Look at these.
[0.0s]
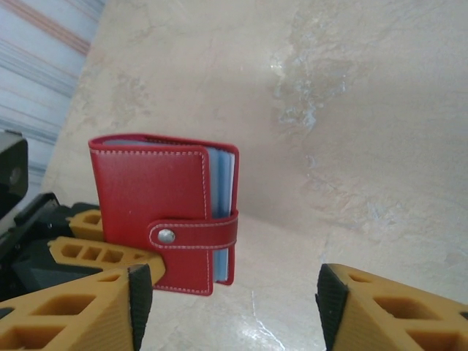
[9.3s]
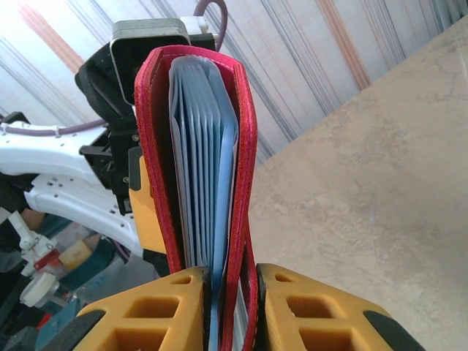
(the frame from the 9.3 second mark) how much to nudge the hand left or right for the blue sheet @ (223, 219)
left by 3 mm
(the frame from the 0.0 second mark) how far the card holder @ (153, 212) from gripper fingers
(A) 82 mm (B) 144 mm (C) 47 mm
(A) 82 mm
